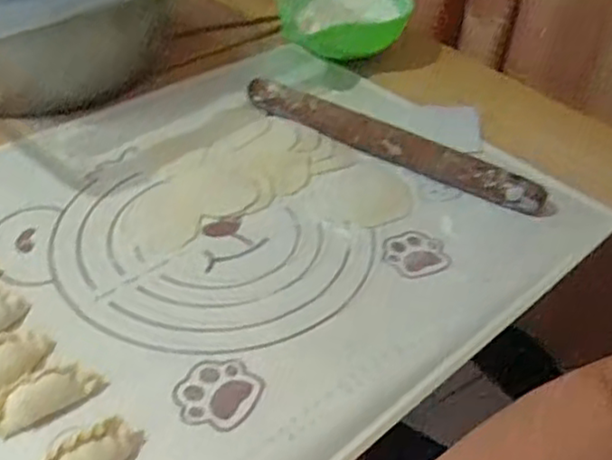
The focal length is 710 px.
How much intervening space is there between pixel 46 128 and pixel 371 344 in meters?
0.354

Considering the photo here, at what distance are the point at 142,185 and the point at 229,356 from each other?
190 mm

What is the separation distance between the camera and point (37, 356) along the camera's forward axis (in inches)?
17.15

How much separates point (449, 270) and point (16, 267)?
30.3 cm

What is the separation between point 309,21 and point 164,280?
415 millimetres

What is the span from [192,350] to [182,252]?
0.093 m

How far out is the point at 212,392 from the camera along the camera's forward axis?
0.421 meters

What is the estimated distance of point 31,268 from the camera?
49.4cm

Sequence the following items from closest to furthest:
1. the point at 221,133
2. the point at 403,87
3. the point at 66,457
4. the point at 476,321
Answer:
1. the point at 66,457
2. the point at 476,321
3. the point at 221,133
4. the point at 403,87

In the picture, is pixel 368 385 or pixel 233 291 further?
pixel 233 291

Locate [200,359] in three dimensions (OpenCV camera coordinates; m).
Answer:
(-0.065, 0.079, 0.438)

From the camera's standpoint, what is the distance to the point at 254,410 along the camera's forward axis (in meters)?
0.411

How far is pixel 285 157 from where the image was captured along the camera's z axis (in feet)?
1.953

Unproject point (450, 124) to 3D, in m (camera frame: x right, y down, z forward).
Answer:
(0.147, -0.107, 0.712)

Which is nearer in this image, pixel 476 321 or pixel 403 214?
pixel 476 321

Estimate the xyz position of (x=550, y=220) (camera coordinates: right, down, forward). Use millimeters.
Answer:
(197, -8, 559)

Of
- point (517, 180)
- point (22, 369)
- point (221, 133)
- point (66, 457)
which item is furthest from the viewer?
point (221, 133)

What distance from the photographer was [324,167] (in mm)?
590

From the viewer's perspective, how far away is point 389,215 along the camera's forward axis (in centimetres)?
55.5

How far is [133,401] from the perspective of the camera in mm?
409

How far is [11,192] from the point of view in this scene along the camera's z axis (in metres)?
0.553

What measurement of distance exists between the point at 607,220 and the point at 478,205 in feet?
0.336

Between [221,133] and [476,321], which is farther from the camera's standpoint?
[221,133]
